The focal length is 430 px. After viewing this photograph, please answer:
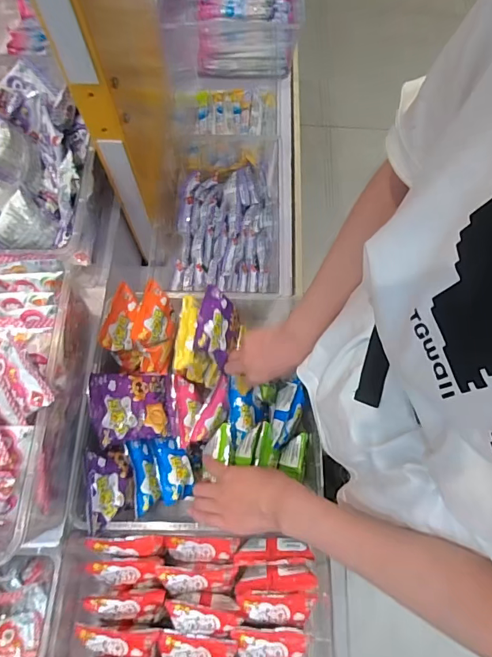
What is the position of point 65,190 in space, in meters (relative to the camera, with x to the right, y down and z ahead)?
(-0.226, -0.176, 0.535)

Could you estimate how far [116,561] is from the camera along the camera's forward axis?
1.868ft

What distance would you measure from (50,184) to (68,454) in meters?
0.364

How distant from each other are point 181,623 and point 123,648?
0.236 feet

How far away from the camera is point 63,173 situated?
1.787 ft

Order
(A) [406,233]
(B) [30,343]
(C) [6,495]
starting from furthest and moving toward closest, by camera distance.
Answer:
(B) [30,343]
(C) [6,495]
(A) [406,233]

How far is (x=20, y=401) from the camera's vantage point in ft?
1.410

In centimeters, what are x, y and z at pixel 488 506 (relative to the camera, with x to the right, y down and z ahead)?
(14.3, 10.4, 25.4)

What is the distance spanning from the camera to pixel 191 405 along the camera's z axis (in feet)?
2.076

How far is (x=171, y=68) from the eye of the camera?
942 mm

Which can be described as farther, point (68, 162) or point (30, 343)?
point (68, 162)

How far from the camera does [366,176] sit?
1.849 metres

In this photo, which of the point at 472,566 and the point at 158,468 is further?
the point at 158,468

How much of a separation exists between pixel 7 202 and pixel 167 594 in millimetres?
525

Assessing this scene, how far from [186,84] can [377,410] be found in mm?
900

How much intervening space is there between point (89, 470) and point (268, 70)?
91.6 centimetres

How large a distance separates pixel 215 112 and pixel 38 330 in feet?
2.024

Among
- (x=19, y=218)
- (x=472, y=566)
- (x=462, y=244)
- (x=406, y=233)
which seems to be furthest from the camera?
(x=19, y=218)

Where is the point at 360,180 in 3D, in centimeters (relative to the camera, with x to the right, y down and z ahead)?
(52.0, -67.5, 184.6)

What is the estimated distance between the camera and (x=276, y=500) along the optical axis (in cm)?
47.5

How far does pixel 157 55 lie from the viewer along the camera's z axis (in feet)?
3.022

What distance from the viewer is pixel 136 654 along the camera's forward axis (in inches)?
21.45

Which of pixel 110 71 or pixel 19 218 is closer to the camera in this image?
pixel 19 218
